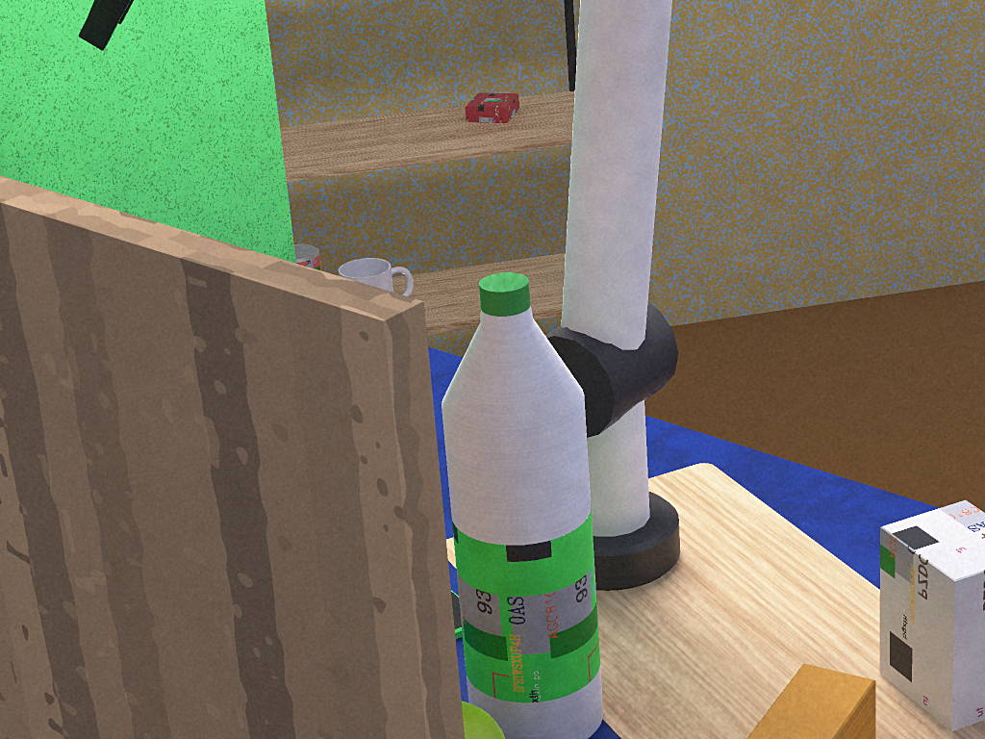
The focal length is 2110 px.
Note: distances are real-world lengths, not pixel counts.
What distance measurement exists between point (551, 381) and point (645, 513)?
303mm

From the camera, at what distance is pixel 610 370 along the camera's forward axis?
1.455m

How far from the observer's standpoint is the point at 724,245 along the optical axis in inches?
154.94

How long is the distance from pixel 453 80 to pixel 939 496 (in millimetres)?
1115

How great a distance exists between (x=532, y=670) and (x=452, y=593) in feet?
0.690

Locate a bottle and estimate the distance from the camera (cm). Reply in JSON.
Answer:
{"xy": [522, 524], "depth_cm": 128.6}

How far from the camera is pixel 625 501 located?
1.525m

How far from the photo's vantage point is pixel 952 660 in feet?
4.342

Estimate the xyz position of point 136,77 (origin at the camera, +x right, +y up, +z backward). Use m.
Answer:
(-0.313, 0.256, -1.855)

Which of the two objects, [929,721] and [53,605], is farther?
[929,721]

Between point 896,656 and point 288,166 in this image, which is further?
point 288,166

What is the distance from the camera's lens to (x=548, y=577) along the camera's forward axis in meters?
1.304

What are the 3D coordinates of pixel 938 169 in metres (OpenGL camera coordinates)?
(0.835, 0.374, -3.956)

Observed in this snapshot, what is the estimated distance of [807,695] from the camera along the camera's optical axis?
131.3 centimetres

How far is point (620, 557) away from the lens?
1.518 metres

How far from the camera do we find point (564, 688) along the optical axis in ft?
4.400

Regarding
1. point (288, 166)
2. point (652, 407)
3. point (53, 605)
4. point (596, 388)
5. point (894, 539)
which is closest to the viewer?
point (53, 605)

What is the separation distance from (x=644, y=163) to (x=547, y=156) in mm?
2403
